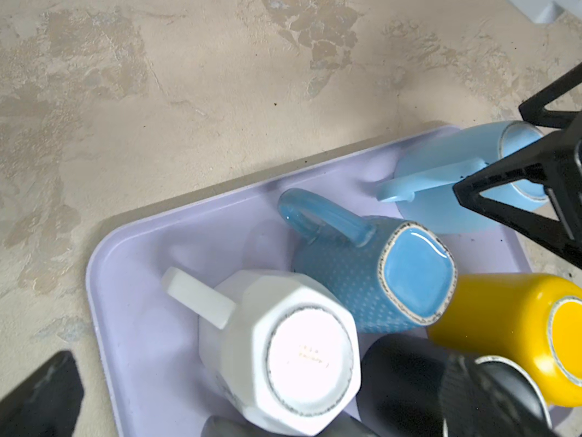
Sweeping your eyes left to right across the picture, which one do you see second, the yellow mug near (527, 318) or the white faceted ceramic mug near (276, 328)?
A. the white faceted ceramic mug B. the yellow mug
B.
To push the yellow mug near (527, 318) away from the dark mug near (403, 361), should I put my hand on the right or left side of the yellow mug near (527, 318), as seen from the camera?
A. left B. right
A.
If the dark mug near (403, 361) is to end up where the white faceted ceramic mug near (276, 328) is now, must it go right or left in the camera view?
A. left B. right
A.
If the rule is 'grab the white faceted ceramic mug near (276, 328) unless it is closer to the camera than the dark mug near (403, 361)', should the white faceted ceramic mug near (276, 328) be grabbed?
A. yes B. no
B.
